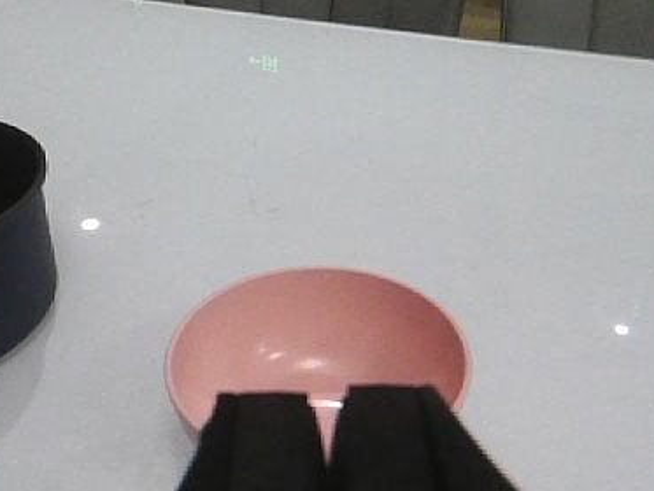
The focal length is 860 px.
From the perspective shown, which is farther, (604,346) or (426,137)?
(426,137)

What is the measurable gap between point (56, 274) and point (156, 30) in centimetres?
47.6

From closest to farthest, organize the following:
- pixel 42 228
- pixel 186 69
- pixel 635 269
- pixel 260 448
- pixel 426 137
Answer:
1. pixel 260 448
2. pixel 42 228
3. pixel 635 269
4. pixel 426 137
5. pixel 186 69

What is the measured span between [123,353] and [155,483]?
0.312 ft

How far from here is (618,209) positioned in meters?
0.606

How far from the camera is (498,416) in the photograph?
0.433 m

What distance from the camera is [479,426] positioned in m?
0.426

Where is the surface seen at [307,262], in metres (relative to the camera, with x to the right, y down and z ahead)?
(-0.012, 0.011, 0.546)

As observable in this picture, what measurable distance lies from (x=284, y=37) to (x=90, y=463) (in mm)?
590

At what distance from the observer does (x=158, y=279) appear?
1.732 feet

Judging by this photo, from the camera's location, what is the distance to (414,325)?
1.379 feet

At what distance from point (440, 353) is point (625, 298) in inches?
6.72

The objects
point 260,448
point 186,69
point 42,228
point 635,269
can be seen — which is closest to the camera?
point 260,448

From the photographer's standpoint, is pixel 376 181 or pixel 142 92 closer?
pixel 376 181

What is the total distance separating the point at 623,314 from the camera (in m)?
0.504

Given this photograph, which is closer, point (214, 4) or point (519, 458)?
point (519, 458)

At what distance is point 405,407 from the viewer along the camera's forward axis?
10.8 cm

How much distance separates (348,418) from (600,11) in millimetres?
1252

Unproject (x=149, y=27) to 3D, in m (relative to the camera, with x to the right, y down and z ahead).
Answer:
(-0.192, -0.237, 0.926)

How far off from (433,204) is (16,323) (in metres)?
0.292

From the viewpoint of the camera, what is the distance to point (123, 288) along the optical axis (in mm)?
519

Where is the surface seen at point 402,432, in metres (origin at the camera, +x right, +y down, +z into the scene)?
(0.009, 0.022, 0.104)

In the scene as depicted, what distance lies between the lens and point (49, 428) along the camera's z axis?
422 mm
